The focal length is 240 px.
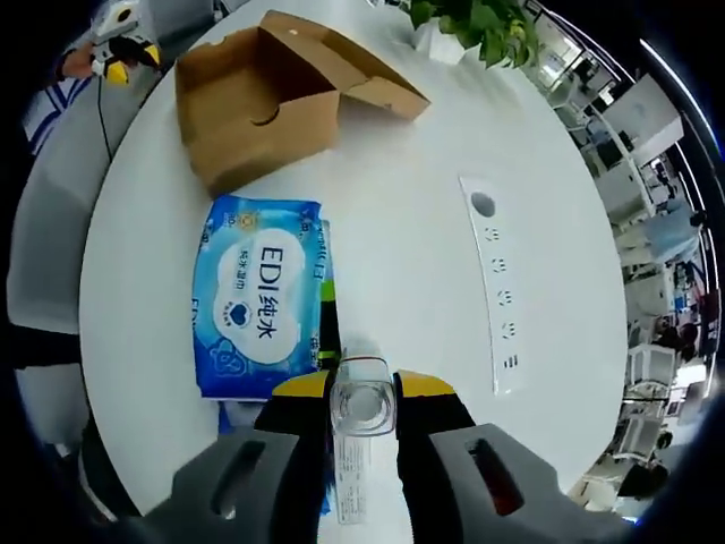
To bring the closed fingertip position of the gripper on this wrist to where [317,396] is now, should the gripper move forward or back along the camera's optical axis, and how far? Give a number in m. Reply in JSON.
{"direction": "back", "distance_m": 0.045}

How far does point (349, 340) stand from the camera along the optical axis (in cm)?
21.7

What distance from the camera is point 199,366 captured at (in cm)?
14.8

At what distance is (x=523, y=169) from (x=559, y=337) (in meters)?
0.296

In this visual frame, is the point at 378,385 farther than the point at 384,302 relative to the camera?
No

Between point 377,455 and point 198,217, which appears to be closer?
point 377,455

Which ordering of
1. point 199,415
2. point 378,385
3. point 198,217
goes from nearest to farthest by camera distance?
point 378,385 → point 199,415 → point 198,217

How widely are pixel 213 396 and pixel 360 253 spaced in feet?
0.632

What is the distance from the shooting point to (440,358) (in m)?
0.228

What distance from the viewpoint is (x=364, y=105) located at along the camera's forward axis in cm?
29.8

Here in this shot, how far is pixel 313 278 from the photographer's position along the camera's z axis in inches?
7.39

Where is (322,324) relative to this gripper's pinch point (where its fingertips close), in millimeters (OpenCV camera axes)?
(-49, -3, 85)

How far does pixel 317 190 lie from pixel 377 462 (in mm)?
301

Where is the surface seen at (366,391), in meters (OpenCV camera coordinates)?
(0.001, 0.051, 0.089)

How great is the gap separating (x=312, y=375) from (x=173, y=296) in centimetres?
19.8

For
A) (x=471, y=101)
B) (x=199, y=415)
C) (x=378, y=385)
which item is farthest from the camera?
(x=471, y=101)

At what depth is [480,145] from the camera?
32.4cm

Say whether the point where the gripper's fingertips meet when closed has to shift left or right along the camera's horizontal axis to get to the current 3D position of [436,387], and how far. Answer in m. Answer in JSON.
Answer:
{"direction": "right", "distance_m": 0.019}

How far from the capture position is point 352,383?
0.092 metres

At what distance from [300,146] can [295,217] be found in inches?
3.75

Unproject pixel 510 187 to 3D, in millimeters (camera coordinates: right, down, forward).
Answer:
(233, -128, 313)

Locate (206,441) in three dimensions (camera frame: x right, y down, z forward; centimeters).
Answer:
(-16.5, 18.3, 16.0)

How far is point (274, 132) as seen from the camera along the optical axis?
18.8 centimetres

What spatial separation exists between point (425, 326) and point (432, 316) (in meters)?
0.013

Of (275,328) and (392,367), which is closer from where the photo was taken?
(275,328)

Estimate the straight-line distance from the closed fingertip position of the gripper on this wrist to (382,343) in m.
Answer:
0.096

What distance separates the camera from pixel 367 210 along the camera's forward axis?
25.3cm
